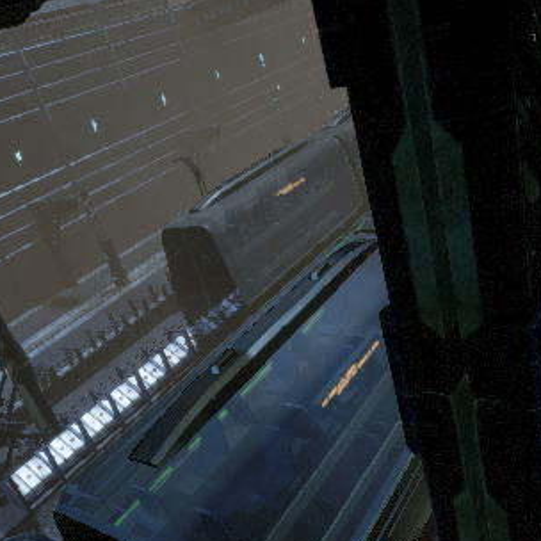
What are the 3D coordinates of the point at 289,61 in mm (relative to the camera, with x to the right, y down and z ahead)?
(1240, -16922, 49693)

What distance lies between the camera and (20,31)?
3032cm

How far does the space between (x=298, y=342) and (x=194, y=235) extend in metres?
7.04

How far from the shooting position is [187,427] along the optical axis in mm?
6772

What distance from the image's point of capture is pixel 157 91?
37706mm

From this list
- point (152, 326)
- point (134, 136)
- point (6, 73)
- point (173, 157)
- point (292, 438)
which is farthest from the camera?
point (173, 157)

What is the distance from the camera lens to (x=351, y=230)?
2165 centimetres

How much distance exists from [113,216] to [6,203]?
698cm

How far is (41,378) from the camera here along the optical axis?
1945 centimetres

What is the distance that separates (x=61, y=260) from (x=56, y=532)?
19.4m

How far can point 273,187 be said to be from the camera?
21.0 meters

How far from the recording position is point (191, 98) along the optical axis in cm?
4023

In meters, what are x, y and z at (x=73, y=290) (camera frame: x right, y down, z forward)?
(-10.89, 1.18, 30.53)

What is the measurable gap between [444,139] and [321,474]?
5.42 meters

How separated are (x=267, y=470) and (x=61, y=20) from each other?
105 feet

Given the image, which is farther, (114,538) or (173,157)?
(173,157)

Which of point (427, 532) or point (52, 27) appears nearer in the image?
point (427, 532)

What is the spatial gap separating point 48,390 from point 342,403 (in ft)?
44.0

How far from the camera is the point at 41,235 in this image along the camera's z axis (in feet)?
99.0

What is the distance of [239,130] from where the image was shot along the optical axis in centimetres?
4411

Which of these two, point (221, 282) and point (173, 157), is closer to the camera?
point (221, 282)

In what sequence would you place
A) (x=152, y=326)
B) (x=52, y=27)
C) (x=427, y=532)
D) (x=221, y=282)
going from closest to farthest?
(x=427, y=532)
(x=221, y=282)
(x=152, y=326)
(x=52, y=27)

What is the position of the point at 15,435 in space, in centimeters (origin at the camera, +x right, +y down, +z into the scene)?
(-709, 455, 1477)
